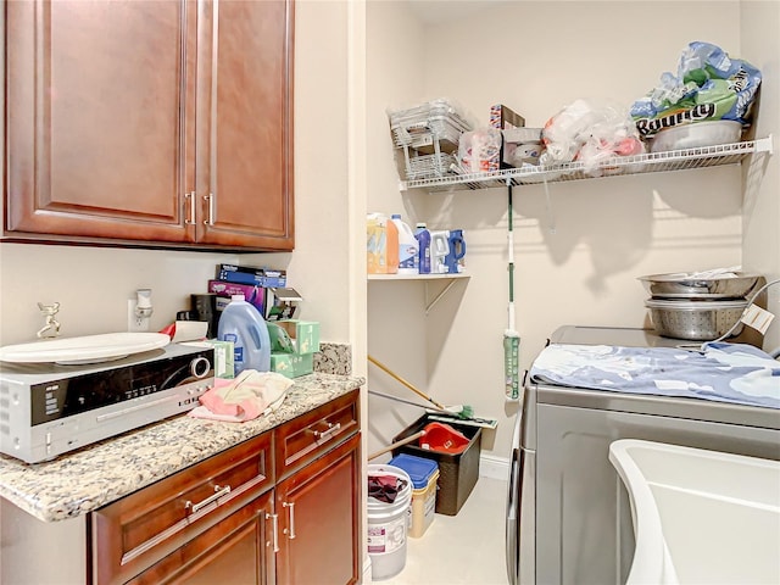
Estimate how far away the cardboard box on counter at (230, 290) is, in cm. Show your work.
Opposite edges: (208, 282), (265, 306)
Actual size: about 22.4 cm
Size in the image = sqrt((265 - 208)^2 + (306 - 282)^2) = 62 px
Focal length: about 440 px
Depth = focal length * actual size / size in the image = 440 * 22.4 / 62 = 159.0 cm
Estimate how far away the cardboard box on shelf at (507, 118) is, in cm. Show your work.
Opposite edges: (489, 119), (525, 120)
Actual size: about 19.0 cm
Size in the image = sqrt((525 - 489)^2 + (120 - 119)^2) = 36 px
Depth = focal length * actual size / size in the image = 440 * 19.0 / 36 = 232.2 cm
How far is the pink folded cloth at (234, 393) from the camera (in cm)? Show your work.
Opposite edges: (190, 416), (292, 379)
Actual size: about 29.3 cm
Size in the image = sqrt((292 - 190)^2 + (416 - 379)^2) = 109 px
Depth = focal length * actual size / size in the image = 440 * 29.3 / 109 = 118.3 cm
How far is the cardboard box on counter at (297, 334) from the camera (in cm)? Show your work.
Opposite edges: (277, 323), (319, 323)
Actual size: about 14.6 cm
Size in the image = 319 - 277 = 42 px
Depth = focal length * actual size / size in the image = 440 * 14.6 / 42 = 153.0 cm
